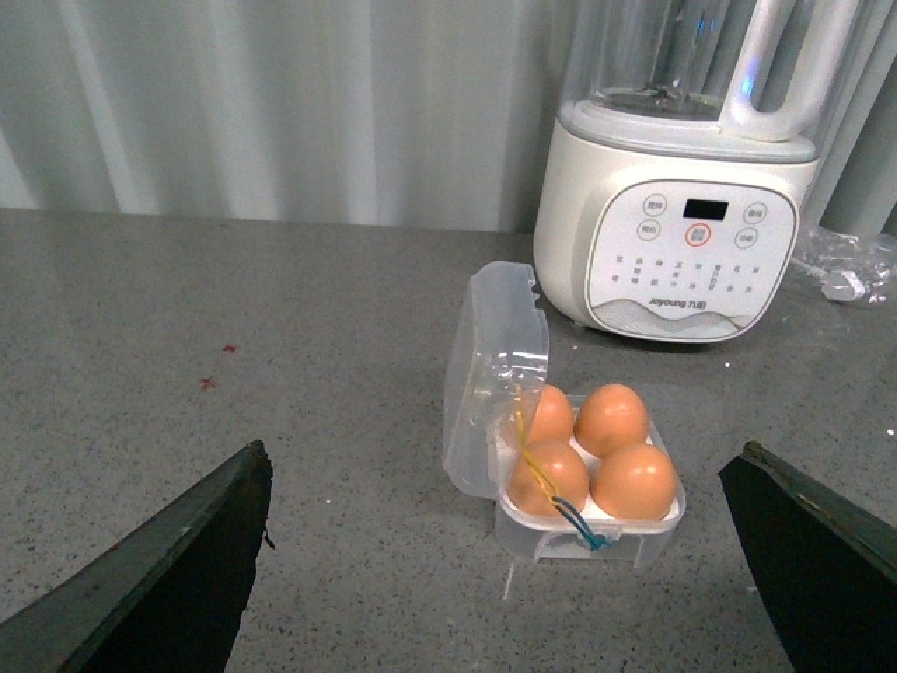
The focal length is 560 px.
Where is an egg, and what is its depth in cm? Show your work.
Location: (634, 483)
Opposite edges: (592, 481), (676, 481)
Size in pixels = 676 - 592 = 84 px
Physical size: about 4.0 cm
Depth = focal length * physical size / size in pixels = 560 * 4.0 / 84 = 26.7 cm
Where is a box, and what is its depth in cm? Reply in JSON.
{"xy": [496, 372], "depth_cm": 22.7}
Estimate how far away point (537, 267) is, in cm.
50.8
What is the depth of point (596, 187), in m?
0.418
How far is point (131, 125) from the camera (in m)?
0.658
